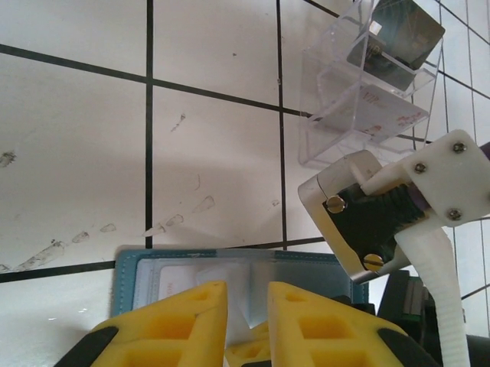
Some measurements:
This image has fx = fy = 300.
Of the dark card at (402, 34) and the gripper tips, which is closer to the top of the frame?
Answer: The dark card at (402, 34) is closer to the top edge than the gripper tips.
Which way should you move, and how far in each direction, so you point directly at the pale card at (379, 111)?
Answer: 10.3 centimetres right and 2.0 centimetres up in the gripper's frame.
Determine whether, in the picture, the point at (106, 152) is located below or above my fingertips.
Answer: The point at (106, 152) appears above the fingertips in the picture.
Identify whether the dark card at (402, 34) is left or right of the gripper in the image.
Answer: Looks like right.
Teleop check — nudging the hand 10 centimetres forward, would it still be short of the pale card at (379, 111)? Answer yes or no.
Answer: yes
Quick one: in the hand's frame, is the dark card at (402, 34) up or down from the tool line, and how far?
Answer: It's 7.4 centimetres up.
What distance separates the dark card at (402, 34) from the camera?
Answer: About 22.8 centimetres.
